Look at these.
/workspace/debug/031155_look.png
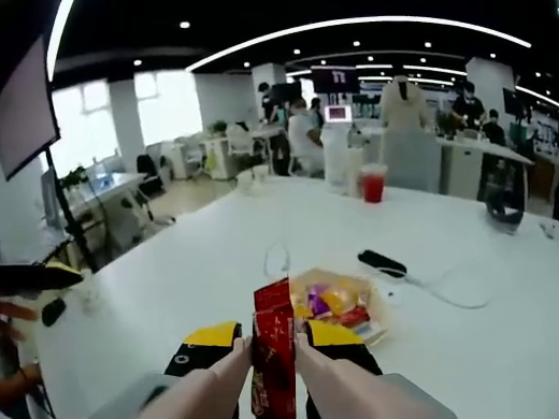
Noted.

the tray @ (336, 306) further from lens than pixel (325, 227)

no

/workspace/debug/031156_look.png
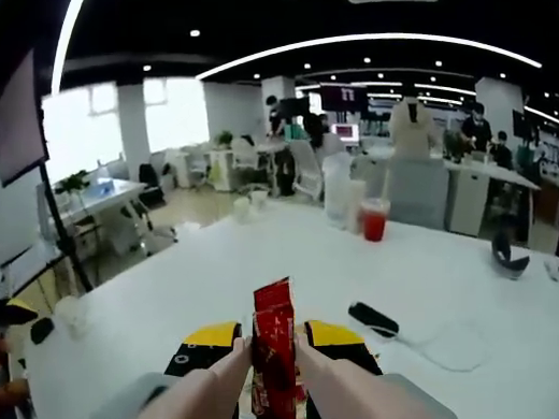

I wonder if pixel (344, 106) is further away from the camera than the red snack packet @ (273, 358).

yes

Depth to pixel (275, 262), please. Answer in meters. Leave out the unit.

0.63

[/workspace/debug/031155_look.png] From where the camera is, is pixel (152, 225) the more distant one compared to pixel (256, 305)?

yes

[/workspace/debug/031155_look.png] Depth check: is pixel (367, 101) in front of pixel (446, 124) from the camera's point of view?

no

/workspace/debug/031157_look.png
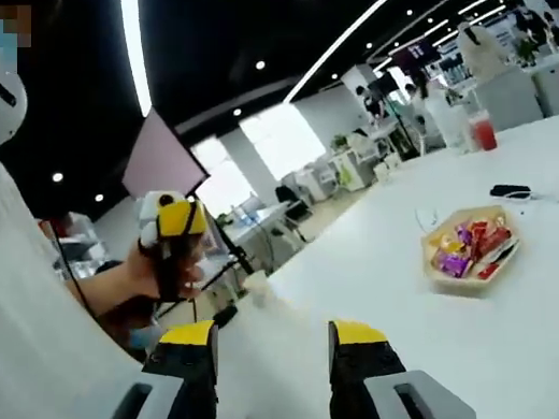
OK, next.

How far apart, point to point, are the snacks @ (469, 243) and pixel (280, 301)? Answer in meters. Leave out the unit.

0.48

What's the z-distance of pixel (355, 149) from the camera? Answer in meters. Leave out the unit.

3.46

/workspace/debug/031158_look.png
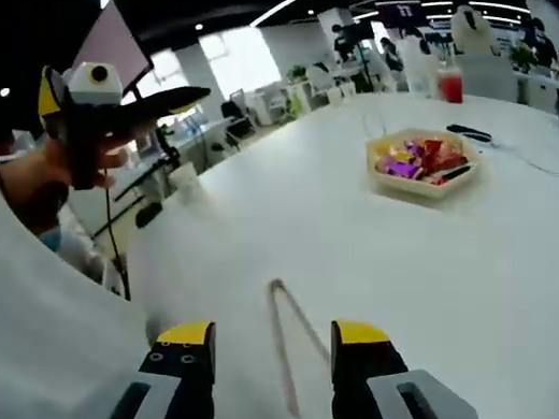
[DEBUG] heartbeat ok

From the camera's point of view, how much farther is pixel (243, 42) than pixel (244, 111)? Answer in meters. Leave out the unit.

1.99

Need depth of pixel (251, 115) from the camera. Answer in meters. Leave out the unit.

4.81

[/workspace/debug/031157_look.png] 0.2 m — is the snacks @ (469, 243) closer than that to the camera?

no

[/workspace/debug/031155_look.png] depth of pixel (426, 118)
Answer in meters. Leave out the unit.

1.78

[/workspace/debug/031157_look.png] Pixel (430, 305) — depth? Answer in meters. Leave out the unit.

0.27

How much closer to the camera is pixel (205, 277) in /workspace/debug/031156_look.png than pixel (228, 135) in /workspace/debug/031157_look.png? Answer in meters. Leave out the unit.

4.53

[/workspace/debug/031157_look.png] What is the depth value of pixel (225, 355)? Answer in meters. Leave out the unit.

0.46

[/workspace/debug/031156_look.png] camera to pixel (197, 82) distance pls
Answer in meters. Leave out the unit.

4.82

